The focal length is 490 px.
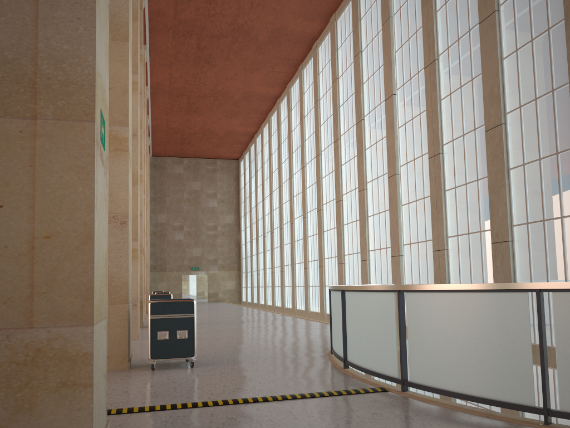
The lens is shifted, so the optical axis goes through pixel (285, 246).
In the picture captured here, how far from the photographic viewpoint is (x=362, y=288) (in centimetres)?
929

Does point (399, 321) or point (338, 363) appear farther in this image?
point (338, 363)

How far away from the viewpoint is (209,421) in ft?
21.9

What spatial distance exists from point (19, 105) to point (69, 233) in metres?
1.38

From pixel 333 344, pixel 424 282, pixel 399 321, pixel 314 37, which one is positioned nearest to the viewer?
pixel 399 321

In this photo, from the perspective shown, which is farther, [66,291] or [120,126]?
[120,126]

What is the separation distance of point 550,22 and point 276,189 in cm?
3045

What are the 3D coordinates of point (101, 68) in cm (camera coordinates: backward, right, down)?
(-560, -209, -202)

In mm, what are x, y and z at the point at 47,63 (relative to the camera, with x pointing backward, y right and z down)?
(-4981, -2400, -1843)

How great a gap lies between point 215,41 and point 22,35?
28.5 metres

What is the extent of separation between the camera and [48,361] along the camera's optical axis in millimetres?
4759

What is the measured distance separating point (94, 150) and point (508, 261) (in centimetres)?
1272

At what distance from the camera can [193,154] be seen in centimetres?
5759

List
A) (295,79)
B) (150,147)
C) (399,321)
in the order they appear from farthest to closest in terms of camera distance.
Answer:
(150,147) → (295,79) → (399,321)

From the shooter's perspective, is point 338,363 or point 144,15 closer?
point 338,363

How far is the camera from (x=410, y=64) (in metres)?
20.1

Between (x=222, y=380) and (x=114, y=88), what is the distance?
718 centimetres

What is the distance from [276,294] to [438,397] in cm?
2531

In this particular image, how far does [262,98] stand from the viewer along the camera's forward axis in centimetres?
4097

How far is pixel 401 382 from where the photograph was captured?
8100mm

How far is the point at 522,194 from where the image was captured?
14.0m

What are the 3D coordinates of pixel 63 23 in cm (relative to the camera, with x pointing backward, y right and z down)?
(-505, -227, -229)

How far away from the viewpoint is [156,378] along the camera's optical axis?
32.7 feet
